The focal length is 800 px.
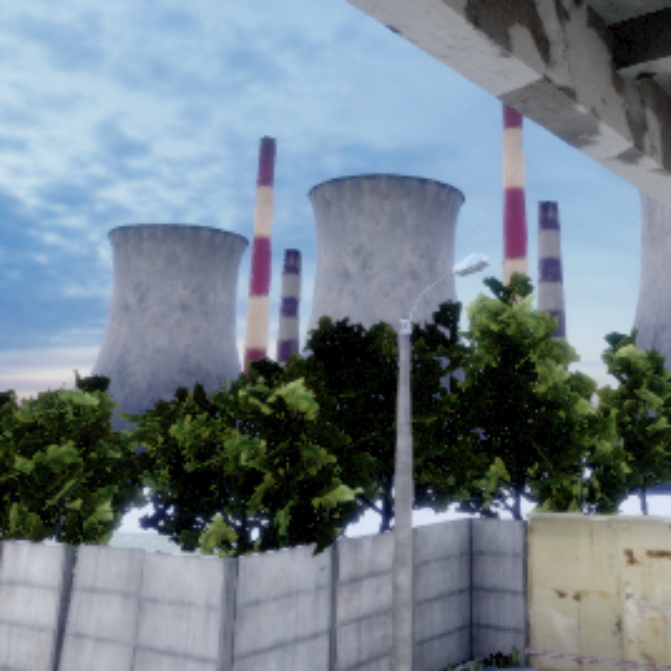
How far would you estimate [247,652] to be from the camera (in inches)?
704

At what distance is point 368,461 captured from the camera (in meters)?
21.5

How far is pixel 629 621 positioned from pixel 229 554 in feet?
33.0

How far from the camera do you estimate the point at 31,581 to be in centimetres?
2227

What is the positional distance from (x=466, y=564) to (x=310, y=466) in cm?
598

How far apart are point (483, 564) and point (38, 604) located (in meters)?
11.0

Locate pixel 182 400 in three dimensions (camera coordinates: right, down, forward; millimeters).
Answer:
(-4162, 1734, 25816)

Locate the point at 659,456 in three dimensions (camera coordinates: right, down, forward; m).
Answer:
(14.08, 5.22, 33.47)

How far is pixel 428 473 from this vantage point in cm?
2336

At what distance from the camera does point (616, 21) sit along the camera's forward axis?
4093 millimetres

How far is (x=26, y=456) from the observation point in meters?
26.0

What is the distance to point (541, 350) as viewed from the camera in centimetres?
2791

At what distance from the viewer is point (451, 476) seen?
74.6 feet

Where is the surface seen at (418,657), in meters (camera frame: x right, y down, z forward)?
(2.37, 8.06, 21.76)

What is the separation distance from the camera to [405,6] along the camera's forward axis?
115 inches

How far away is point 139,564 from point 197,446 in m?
3.48
